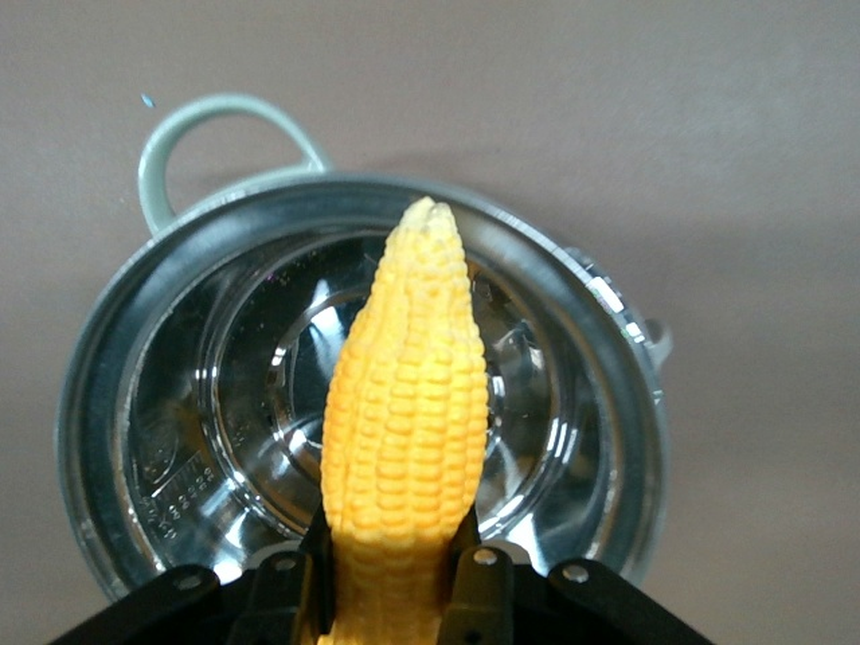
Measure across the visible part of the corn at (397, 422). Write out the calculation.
True span ≈ 3.9 cm
Opposite edges: (324, 418), (486, 427)
Apparent span = √((486 − 324)² + (427 − 418)²) = 162 px
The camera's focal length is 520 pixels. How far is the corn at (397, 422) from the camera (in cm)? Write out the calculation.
Depth = focal length × true span / apparent span = 520 × 3.9 / 162 = 12.5 cm
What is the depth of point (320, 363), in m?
0.31
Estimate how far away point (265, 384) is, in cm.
29.4
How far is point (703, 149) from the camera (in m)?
0.29
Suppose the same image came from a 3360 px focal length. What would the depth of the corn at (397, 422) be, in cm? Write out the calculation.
Depth = focal length × true span / apparent span = 3360 × 3.9 / 162 = 80.9 cm
